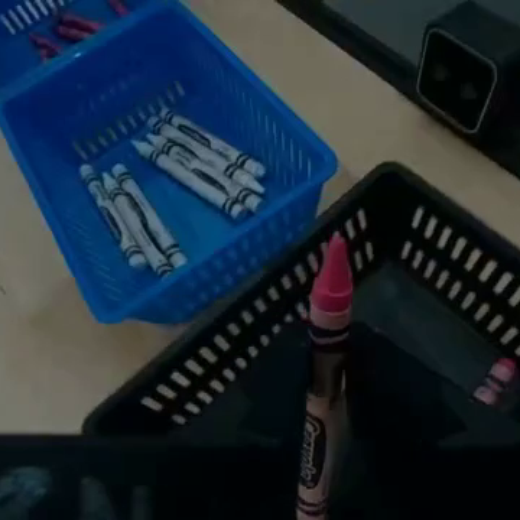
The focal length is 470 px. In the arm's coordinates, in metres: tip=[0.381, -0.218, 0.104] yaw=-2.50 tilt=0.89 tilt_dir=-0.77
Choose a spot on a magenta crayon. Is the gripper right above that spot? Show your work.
Magenta crayon: at (325, 360)
Spot straight below the gripper: (329, 345)
Error right in the picture: about -0.001 m
Error up in the picture: about -0.004 m
Picture right, in the arm's axes = (cos(yaw), sin(yaw)) = (cos(-2.50), sin(-2.50)) = (-0.801, -0.598)
Picture up, in the arm's axes = (-sin(yaw), cos(yaw)) = (0.598, -0.801)
Move = error right * picture right + error up * picture up = -0.001 * (-0.801, -0.598) + (-0.004) * (0.598, -0.801) = (-0.002, 0.004) m
Goal = tip + move = (0.381, -0.218) + (-0.002, 0.004) = (0.379, -0.214) m
Distance to move = sqrt((-0.002)^2 + 0.004^2) = 0.004 m
Lined up (within 0.02 m)? 0.004 < 0.02, so yes
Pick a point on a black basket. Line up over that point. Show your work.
Black basket: at (514, 340)
Spot straight below the gripper: (329, 345)
Error right in the picture: about 0.065 m
Error up in the picture: about 0.029 m
Picture right, in the arm's axes = (cos(yaw), sin(yaw)) = (cos(-2.50), sin(-2.50)) = (-0.801, -0.598)
Picture up, in the arm's axes = (-sin(yaw), cos(yaw)) = (0.598, -0.801)
Move = error right * picture right + error up * picture up = 0.065 * (-0.801, -0.598) + 0.029 * (0.598, -0.801) = (-0.035, -0.062) m
Goal = tip + move = (0.381, -0.218) + (-0.035, -0.062) = (0.346, -0.280) m
Distance to move = sqrt((-0.035)^2 + (-0.062)^2) = 0.071 m
Lined up before the move (within 0.02 m)? 0.071 >= 0.02, so no
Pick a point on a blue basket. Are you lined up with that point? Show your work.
Blue basket: at (253, 123)
Spot straight below the gripper: (329, 345)
Error right in the picture: about -0.039 m
Error up in the picture: about 0.144 m
Picture right, in the arm's axes = (cos(yaw), sin(yaw)) = (cos(-2.50), sin(-2.50)) = (-0.801, -0.598)
Picture up, in the arm's axes = (-sin(yaw), cos(yaw)) = (0.598, -0.801)
Move = error right * picture right + error up * picture up = -0.039 * (-0.801, -0.598) + 0.144 * (0.598, -0.801) = (0.117, -0.092) m
Goal = tip + move = (0.381, -0.218) + (0.117, -0.092) = (0.498, -0.310) m
Distance to move = sqrt(0.117^2 + (-0.092)^2) = 0.149 m
Lined up (within 0.02 m)? 0.149 >= 0.02, so no
